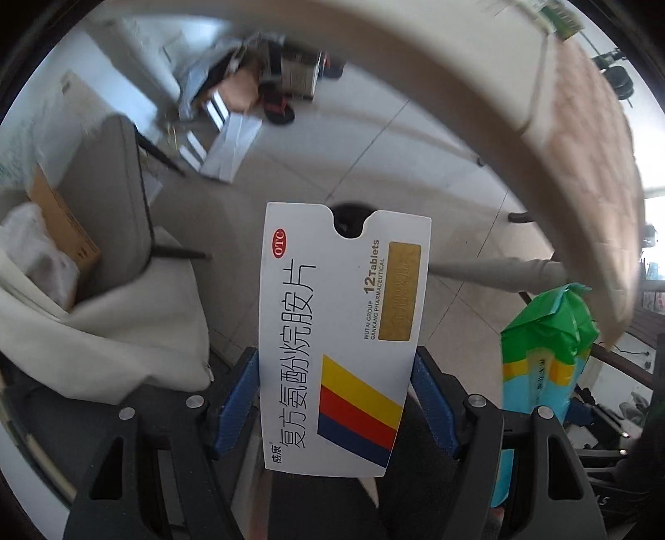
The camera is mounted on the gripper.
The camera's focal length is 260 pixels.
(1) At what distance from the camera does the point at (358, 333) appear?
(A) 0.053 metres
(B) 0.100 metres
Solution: (B)
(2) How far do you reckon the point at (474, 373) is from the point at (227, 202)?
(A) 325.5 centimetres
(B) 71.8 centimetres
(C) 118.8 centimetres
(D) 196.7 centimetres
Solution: (C)
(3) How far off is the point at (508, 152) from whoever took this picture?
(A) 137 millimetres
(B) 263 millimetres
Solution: (A)
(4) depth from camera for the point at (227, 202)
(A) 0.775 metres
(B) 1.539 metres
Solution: (A)
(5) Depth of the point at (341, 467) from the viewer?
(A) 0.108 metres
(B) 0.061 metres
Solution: (A)
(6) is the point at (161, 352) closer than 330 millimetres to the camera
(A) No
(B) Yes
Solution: (A)
